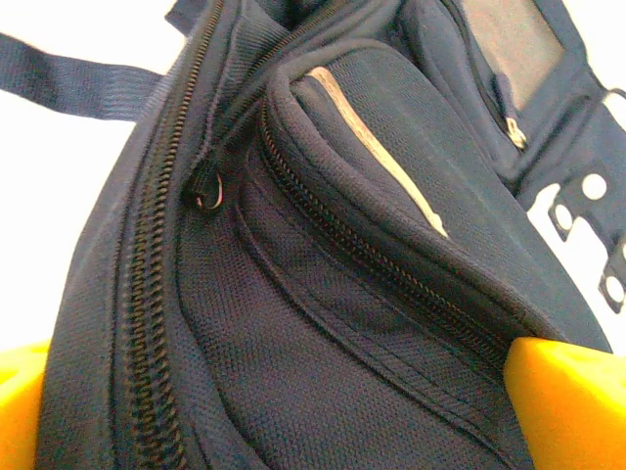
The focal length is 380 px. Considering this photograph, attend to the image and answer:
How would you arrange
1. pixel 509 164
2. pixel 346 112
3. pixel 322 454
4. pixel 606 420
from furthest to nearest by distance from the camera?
pixel 509 164
pixel 346 112
pixel 322 454
pixel 606 420

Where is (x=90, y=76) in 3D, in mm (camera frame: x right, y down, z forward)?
(-95, -67, 163)

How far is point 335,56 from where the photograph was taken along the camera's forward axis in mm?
131

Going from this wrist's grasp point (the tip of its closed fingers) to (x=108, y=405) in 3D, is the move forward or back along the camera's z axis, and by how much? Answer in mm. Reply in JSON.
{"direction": "back", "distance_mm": 31}

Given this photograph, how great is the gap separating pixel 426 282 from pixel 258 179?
2.08 inches

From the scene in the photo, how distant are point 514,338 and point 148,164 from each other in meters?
0.09

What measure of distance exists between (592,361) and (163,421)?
8.3 cm

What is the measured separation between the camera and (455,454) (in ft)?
0.31

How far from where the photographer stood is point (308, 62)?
4.86 inches

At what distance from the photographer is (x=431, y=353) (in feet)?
0.33

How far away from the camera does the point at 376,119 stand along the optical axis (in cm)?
12.7

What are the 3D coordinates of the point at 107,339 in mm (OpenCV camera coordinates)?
(-37, 19, 68)

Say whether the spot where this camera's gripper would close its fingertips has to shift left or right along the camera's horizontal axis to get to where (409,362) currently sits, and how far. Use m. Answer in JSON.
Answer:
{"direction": "right", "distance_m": 0.024}

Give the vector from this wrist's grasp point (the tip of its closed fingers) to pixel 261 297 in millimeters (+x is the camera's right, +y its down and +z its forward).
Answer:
(-14, -13, 6)

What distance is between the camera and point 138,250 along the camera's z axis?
7.7 cm

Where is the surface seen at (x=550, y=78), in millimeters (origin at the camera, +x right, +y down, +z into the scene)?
(167, -108, 266)

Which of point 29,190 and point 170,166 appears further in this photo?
point 29,190

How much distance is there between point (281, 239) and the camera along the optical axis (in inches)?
4.09

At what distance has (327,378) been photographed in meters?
0.10

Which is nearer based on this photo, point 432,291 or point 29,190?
point 432,291

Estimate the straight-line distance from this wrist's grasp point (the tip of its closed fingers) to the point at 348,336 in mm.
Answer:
10

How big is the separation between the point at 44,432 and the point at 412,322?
0.08 m

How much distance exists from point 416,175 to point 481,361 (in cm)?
6.0

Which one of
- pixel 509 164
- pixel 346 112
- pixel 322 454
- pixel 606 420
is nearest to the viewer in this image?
pixel 606 420

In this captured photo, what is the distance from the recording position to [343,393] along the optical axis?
95 mm

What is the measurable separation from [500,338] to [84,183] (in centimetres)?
16.0

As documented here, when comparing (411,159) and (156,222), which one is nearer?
(156,222)
